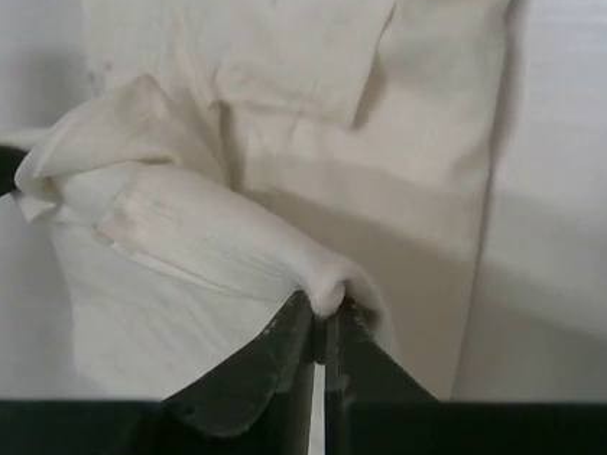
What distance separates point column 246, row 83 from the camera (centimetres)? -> 25.9 cm
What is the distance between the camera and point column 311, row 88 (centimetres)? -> 23.5 cm
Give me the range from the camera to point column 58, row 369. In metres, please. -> 0.450 m
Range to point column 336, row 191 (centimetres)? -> 23.8 cm
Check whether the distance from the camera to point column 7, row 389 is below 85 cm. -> Yes
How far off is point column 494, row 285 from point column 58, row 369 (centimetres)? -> 37.0 cm
